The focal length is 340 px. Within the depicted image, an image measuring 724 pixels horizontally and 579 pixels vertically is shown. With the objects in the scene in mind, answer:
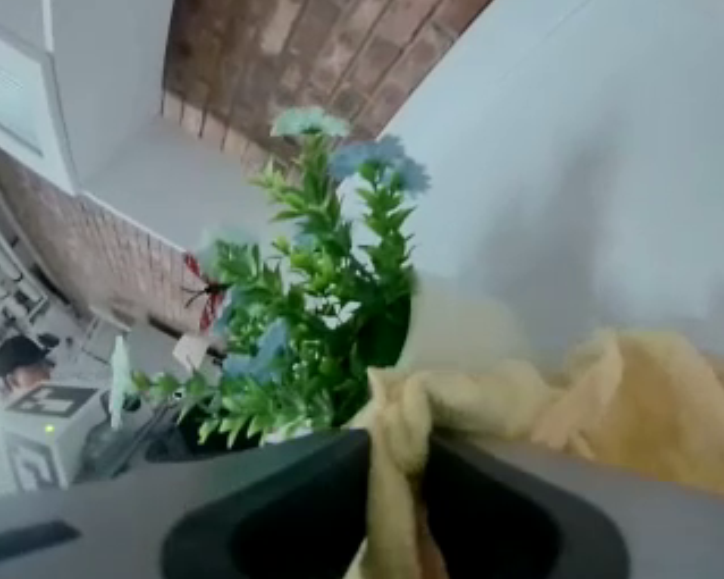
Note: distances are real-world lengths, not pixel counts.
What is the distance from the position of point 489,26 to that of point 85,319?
158.71 inches

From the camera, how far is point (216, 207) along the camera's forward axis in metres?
0.658

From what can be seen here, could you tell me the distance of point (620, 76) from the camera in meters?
0.199

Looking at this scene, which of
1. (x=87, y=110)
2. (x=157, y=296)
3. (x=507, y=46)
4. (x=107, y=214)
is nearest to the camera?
(x=507, y=46)

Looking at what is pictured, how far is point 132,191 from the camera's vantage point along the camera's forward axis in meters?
0.583

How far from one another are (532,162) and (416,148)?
31.8cm

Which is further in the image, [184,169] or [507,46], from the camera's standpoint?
[184,169]

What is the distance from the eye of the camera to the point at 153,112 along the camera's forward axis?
2.083ft

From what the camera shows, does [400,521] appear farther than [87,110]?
No

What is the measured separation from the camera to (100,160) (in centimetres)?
54.8

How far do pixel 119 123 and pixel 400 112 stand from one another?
525 mm

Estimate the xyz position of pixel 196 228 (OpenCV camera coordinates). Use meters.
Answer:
(-0.320, -0.113, 0.625)

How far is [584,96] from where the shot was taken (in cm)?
23.3

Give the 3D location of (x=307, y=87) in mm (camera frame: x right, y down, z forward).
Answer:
(-112, -388, 597)

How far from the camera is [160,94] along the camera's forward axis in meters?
0.613

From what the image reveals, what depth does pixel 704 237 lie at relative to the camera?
4.62 inches

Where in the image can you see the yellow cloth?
(682, 421)

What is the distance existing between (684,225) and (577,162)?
110 millimetres
